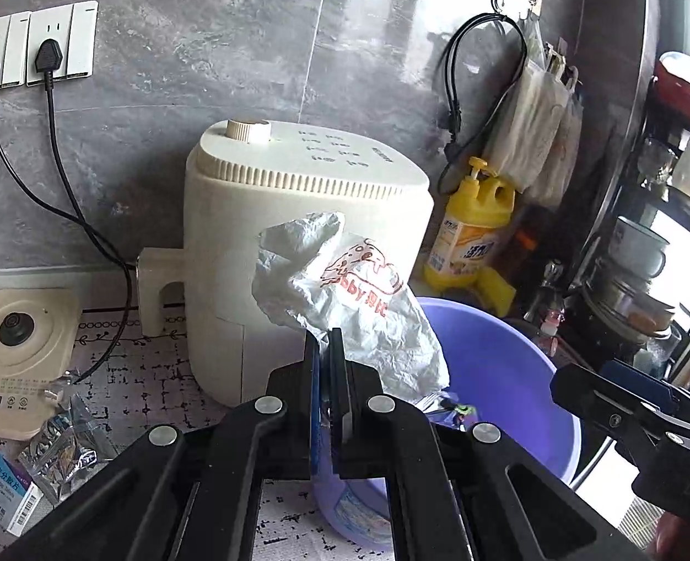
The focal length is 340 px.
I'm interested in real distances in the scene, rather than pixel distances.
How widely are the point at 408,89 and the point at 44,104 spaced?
0.48 metres

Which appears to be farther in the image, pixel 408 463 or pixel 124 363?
pixel 124 363

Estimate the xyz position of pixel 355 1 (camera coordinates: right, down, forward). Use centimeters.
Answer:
(2.0, -34.4, 31.7)

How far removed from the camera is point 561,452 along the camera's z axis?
7.02 inches

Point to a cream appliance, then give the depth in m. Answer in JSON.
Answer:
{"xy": [233, 258], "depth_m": 0.220}

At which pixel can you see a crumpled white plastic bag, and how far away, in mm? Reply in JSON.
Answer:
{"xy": [348, 298], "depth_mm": 130}

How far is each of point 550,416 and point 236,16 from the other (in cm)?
49.1

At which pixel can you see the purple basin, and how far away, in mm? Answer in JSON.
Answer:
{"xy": [513, 375], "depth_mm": 266}

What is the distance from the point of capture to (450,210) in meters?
0.54

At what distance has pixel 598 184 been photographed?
0.53m

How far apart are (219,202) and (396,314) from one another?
5.25 inches

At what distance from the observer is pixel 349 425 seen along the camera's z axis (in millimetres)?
77

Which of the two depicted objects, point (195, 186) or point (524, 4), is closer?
point (195, 186)

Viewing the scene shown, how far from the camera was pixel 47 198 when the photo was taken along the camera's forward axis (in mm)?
287

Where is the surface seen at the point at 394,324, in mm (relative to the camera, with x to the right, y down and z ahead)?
(21, 18, 138)

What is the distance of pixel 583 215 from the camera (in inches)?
22.24

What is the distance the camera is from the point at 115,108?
0.911 feet

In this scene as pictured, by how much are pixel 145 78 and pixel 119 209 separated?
0.17 metres

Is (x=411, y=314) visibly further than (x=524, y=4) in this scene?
No

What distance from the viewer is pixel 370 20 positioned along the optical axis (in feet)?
1.11
